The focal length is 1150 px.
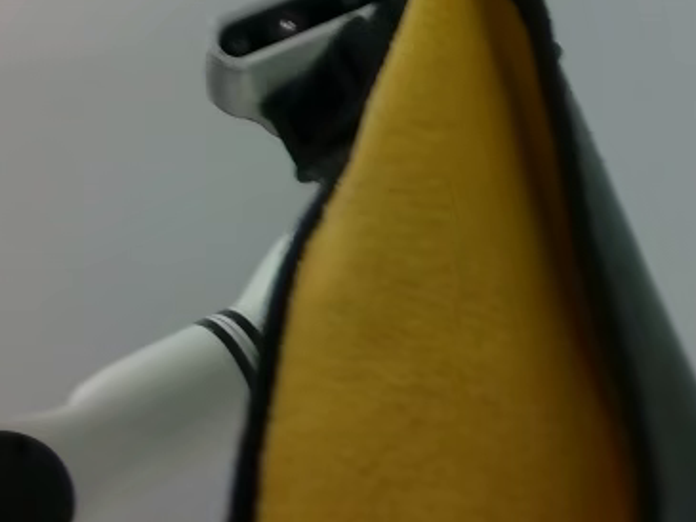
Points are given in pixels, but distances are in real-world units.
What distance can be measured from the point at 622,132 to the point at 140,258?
354 mm

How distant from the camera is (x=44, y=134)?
2.699ft

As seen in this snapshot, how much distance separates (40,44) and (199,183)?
14.3 cm

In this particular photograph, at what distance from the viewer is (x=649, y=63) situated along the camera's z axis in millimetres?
825

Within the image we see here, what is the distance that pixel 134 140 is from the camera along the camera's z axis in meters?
0.823

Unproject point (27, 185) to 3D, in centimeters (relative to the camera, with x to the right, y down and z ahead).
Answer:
(-21.7, -5.2, 81.8)

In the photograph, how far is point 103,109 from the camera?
0.825 metres

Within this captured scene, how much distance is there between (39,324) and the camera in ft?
2.646

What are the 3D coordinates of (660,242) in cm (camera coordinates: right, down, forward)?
(22.6, -1.3, 81.7)

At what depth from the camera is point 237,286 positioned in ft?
2.655

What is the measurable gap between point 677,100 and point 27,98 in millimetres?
459

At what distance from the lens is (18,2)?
2.706 ft

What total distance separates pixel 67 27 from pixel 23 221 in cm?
13.8

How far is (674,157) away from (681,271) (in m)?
0.084

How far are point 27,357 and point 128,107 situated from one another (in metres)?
0.183

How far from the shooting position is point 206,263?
2.669 feet

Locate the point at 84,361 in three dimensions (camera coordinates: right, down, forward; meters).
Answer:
(-0.176, 0.067, 0.803)

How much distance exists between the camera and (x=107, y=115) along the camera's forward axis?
0.825 m
